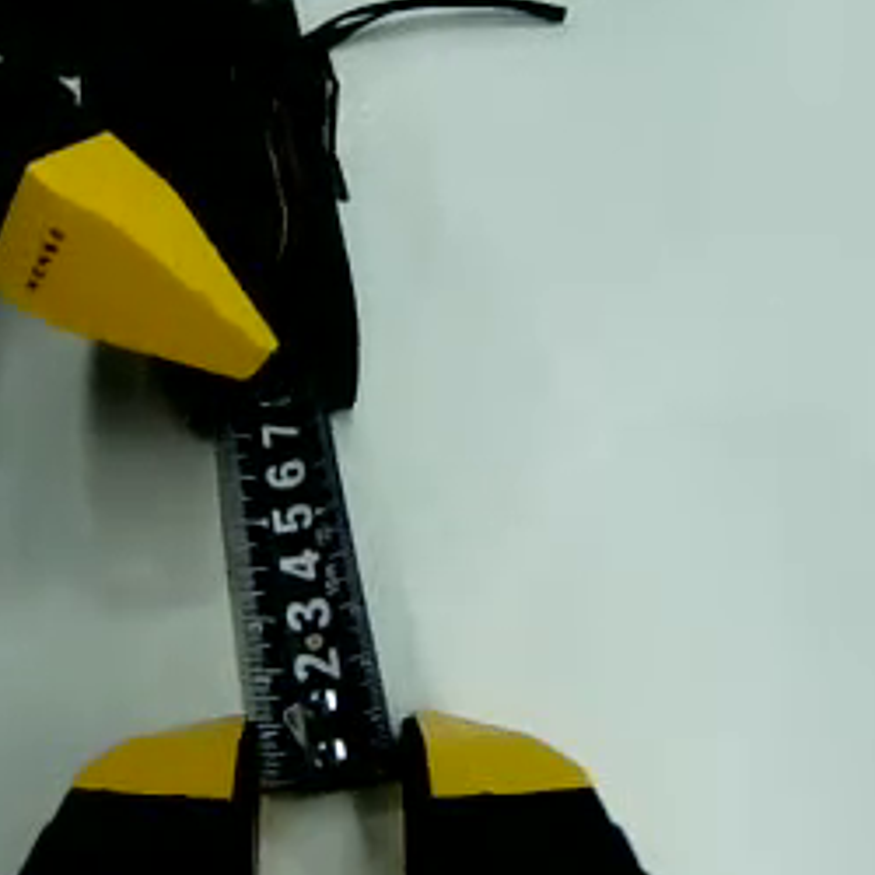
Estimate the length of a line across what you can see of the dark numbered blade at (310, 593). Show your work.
Physical size ≈ 2.3 cm
Opposite edges: (235, 610), (358, 584)
Apparent size = sqrt((358 - 235)^2 + (610 - 584)^2) = 126 px
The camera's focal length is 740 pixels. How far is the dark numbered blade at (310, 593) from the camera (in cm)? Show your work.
Distance from the camera = focal length * physical size / apparent size = 740 * 2.3 / 126 = 13.5 cm
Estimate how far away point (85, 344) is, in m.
0.192
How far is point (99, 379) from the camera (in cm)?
18.5
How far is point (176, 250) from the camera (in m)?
0.115
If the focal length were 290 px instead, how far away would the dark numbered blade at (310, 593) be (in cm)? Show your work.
Distance from the camera = focal length * physical size / apparent size = 290 * 2.3 / 126 = 5.3 cm
